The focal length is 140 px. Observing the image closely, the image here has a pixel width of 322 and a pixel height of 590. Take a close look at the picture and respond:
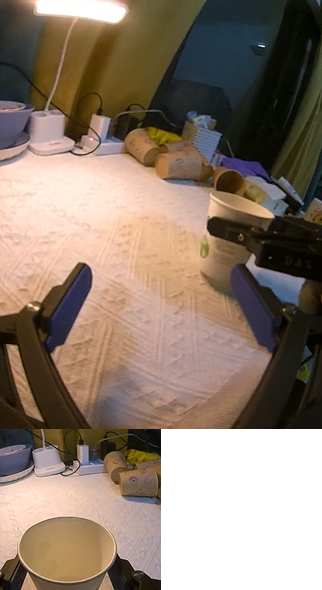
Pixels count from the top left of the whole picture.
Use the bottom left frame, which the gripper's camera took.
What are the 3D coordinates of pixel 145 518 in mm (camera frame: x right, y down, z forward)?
(128, 18, 252)

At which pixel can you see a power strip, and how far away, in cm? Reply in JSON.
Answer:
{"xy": [92, 466], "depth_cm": 41.8}

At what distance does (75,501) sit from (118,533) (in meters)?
0.121

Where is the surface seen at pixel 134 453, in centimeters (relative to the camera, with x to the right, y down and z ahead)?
(18.1, -18.3, 41.3)

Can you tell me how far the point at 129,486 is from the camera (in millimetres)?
289

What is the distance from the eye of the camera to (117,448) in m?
0.459

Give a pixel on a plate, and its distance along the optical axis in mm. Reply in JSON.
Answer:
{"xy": [10, 478], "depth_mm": 381}

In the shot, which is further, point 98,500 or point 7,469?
point 7,469

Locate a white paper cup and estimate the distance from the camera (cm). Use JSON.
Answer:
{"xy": [66, 565], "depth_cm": 12.8}

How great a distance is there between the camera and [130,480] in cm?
28.5

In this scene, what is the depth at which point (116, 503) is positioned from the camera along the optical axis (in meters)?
0.298

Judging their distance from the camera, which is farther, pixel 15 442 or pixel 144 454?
pixel 15 442

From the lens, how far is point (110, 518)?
0.844 ft

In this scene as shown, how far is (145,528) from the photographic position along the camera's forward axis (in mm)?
230

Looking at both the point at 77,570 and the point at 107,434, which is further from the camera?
the point at 107,434

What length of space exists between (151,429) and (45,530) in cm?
56.8

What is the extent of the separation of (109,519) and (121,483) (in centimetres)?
9.5

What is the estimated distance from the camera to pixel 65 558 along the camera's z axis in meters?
0.127

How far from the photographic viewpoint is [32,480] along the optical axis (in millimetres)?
399

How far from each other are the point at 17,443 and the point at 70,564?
0.503 m
